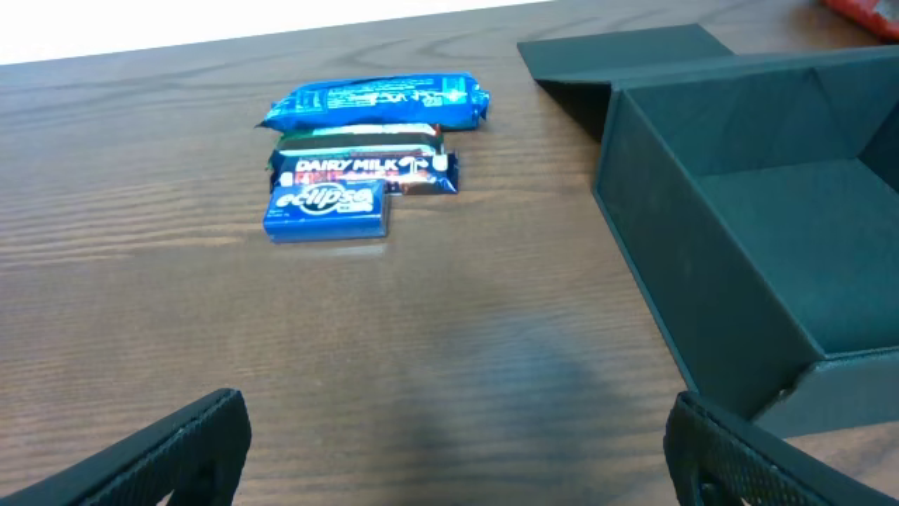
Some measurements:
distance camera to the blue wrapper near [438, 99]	35 centimeters
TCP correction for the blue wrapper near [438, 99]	left 1 centimeter; up 2 centimeters
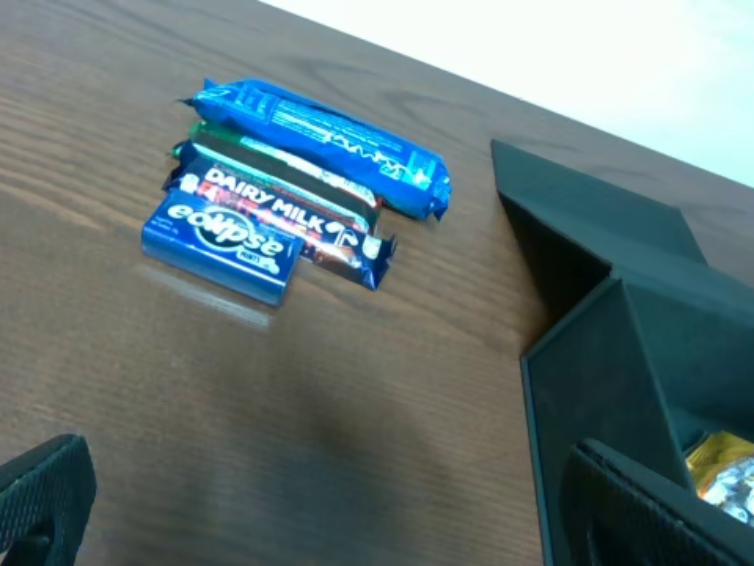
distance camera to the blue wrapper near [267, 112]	32 centimeters
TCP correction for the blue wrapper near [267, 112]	left 3 centimeters; up 3 centimeters
